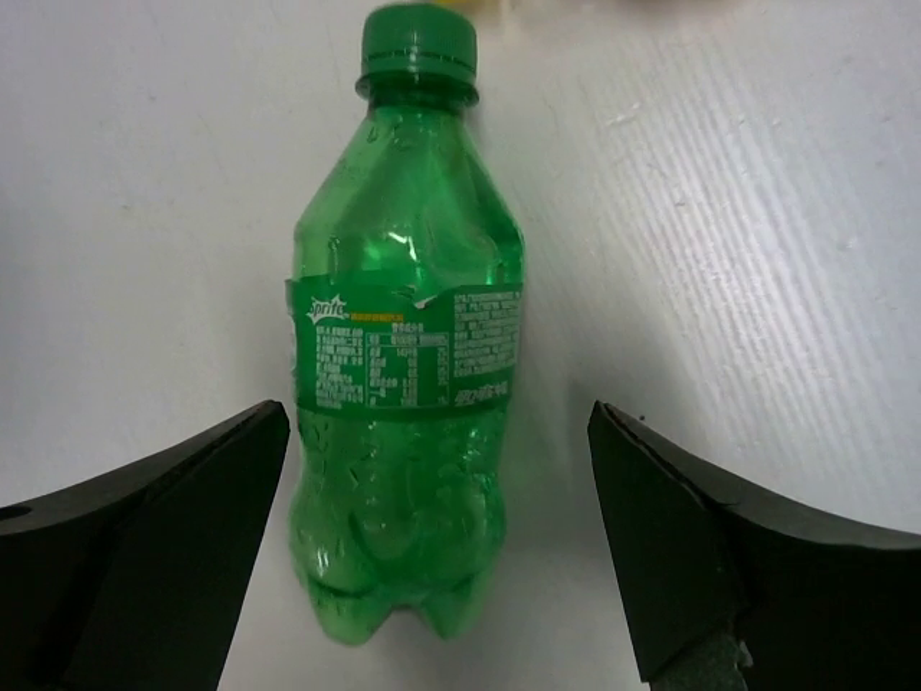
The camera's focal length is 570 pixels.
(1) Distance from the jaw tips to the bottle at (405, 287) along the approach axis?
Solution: Approx. 0.5 in
